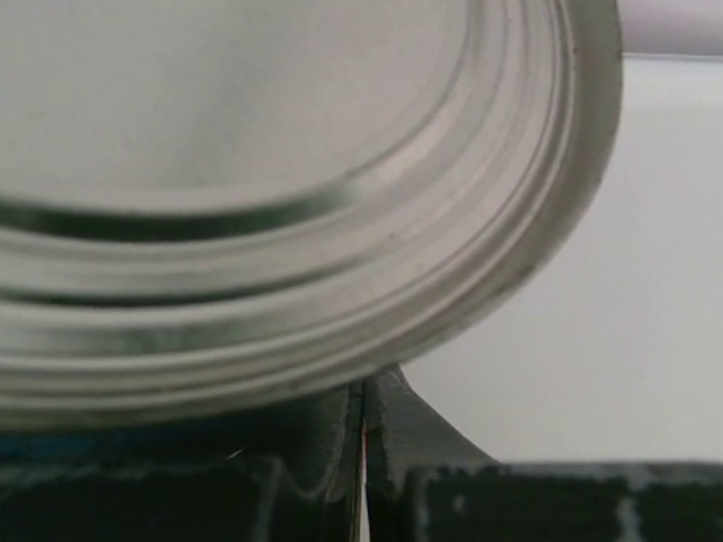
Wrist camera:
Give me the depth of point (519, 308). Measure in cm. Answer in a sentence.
From the viewpoint of this photo, point (519, 308) is 17.0 centimeters away.
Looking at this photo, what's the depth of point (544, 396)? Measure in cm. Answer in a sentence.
In this image, the depth of point (544, 396) is roughly 16.1 centimeters.
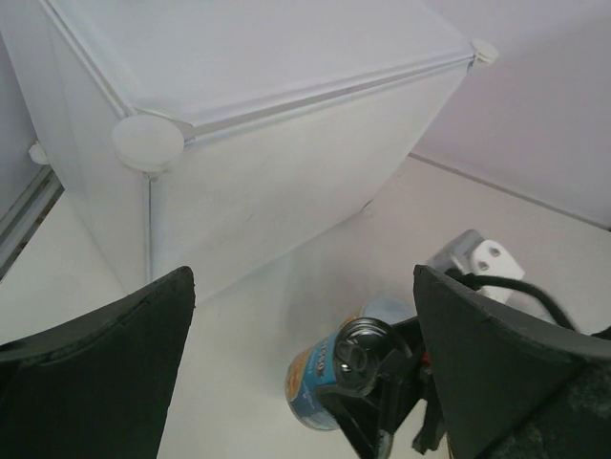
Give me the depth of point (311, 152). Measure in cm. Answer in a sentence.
From the viewpoint of this photo, point (311, 152) is 33.4 centimeters away.
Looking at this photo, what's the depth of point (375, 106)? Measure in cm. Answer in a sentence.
In this image, the depth of point (375, 106) is roughly 34.6 centimeters.
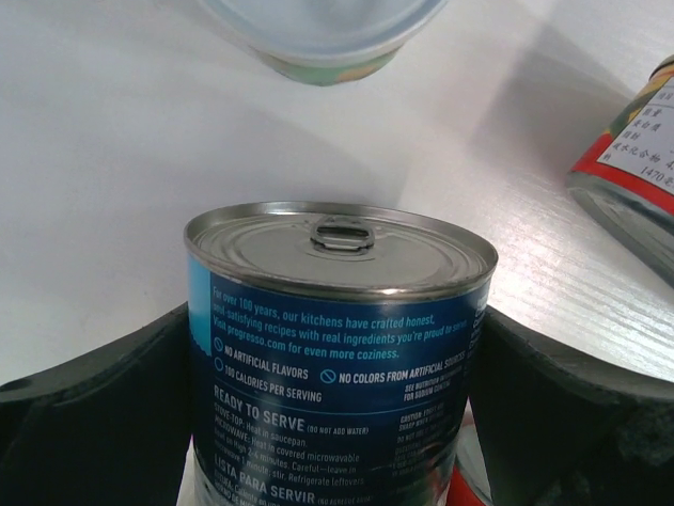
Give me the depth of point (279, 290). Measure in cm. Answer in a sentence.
From the viewpoint of this photo, point (279, 290) is 8.1 centimeters away.
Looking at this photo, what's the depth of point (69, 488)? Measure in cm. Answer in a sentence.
In this image, the depth of point (69, 488) is roughly 7.1 centimeters.
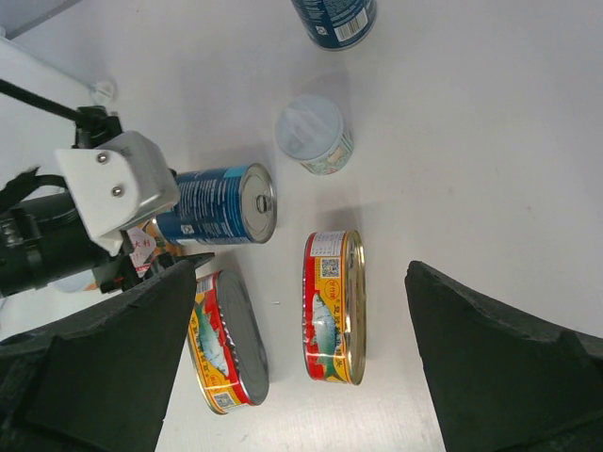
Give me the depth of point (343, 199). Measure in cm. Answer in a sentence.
From the viewpoint of this photo, point (343, 199) is 40.7 centimeters away.
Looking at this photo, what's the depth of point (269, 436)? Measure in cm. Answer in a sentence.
In this image, the depth of point (269, 436) is roughly 40.4 centimeters.
